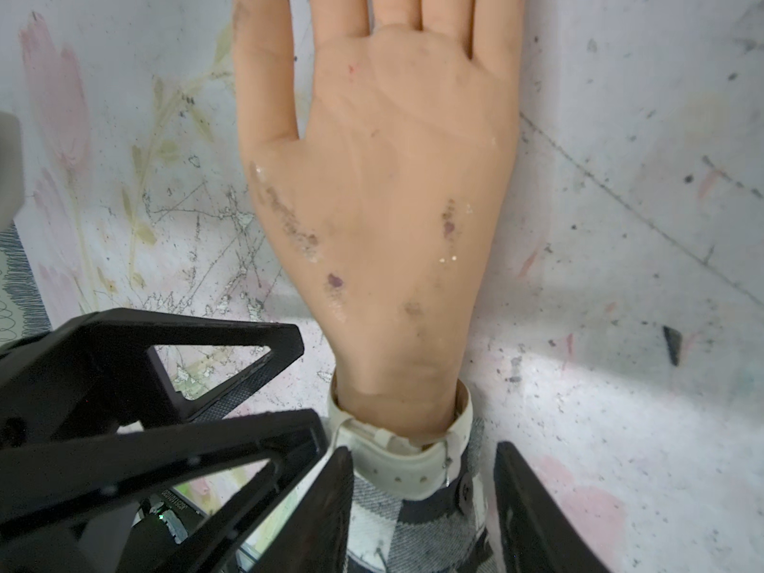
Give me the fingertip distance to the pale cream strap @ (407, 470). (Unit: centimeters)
0.5cm
